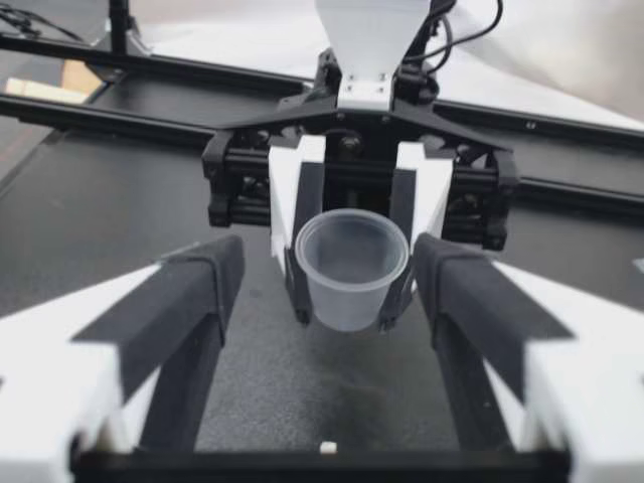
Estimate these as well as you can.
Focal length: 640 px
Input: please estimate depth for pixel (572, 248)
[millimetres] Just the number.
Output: 614
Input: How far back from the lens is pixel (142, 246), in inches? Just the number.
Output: 21.0
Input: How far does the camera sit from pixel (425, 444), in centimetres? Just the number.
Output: 40.4
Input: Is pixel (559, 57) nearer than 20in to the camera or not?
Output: no
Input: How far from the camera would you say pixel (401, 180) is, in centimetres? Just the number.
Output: 27.6
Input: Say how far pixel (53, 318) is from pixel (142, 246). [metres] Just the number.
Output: 0.473
